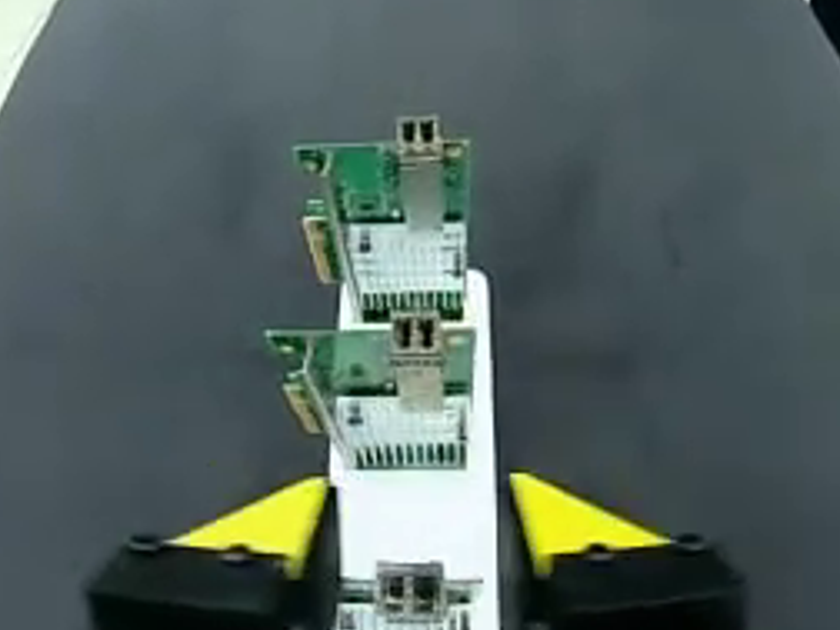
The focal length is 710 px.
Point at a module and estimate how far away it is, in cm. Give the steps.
Location: (391, 211)
Edge pixels: (304, 223), (467, 216)
Apparent size = √((467 − 304)² + (223 − 216)²) = 163 px
Real size ≈ 6.6 cm
Distance = focal length × real size / apparent size = 710 × 6.6 / 163 = 28.7 cm
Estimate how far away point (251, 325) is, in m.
0.375
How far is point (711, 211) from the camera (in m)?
0.406
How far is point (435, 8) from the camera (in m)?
0.523
